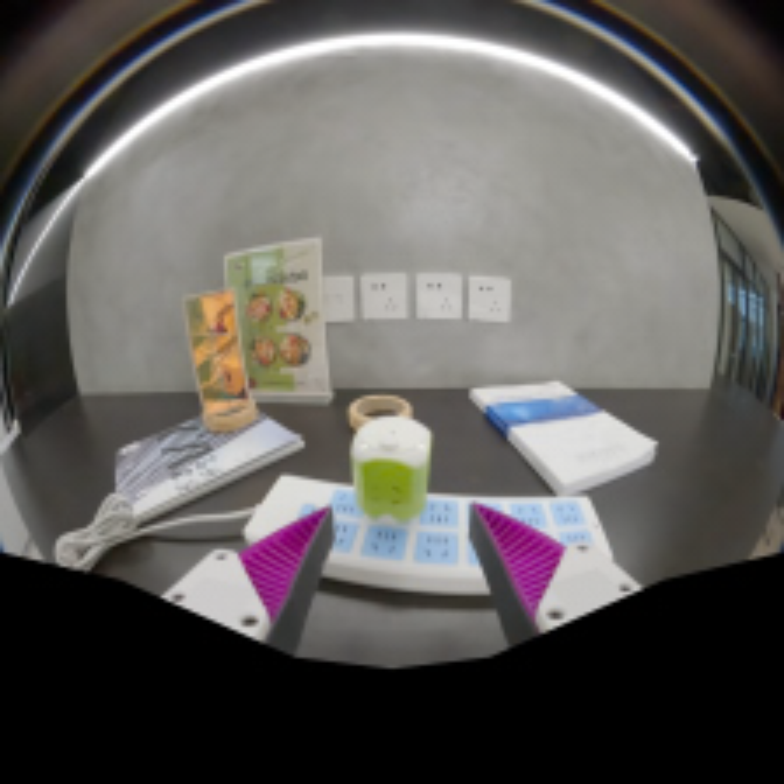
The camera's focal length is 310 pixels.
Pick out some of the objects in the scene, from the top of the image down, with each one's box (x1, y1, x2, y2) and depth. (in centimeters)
1. white wall socket: [416, 273, 462, 318], 56.3 cm
2. white wall socket: [360, 273, 410, 318], 56.7 cm
3. white wall socket: [469, 276, 511, 322], 56.0 cm
4. white wall socket: [322, 276, 357, 322], 56.5 cm
5. orange card stand: [186, 290, 259, 430], 40.4 cm
6. white blue book: [469, 382, 658, 494], 37.7 cm
7. wooden ring: [346, 396, 413, 430], 51.7 cm
8. white blue book: [116, 413, 304, 522], 35.4 cm
9. green white plug adapter: [350, 416, 430, 522], 21.0 cm
10. white power strip: [245, 476, 612, 595], 21.4 cm

